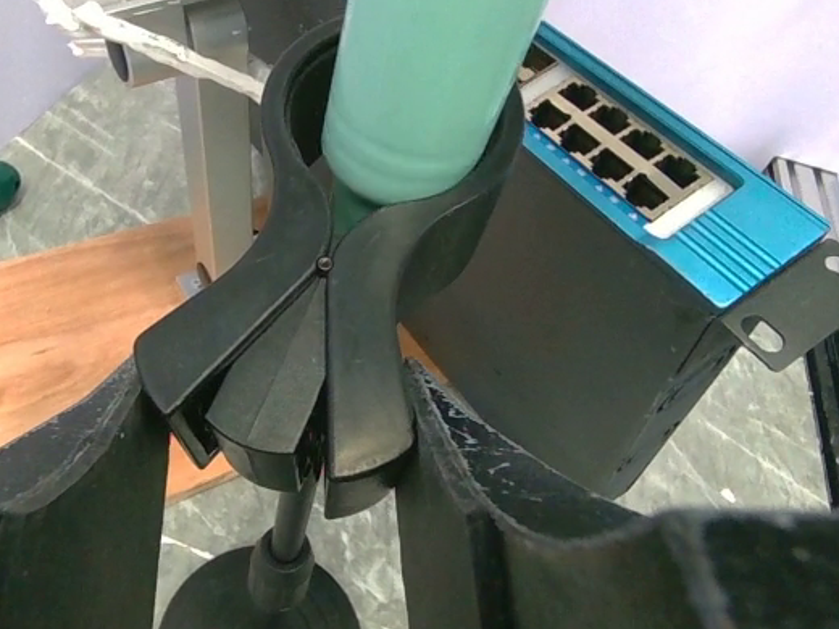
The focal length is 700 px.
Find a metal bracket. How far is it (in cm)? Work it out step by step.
Position in the image: (813, 297)
Opposite edges: (782, 270), (829, 333)
Span in pixels = √((829 - 782)² + (333 - 270)²) = 79 px
Real span ≈ 2.0 cm
Depth = focal length × real span / span in pixels = 700 × 2.0 / 79 = 17.7 cm
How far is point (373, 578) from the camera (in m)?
0.41
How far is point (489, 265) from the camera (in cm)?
30.9
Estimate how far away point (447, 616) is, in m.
0.08
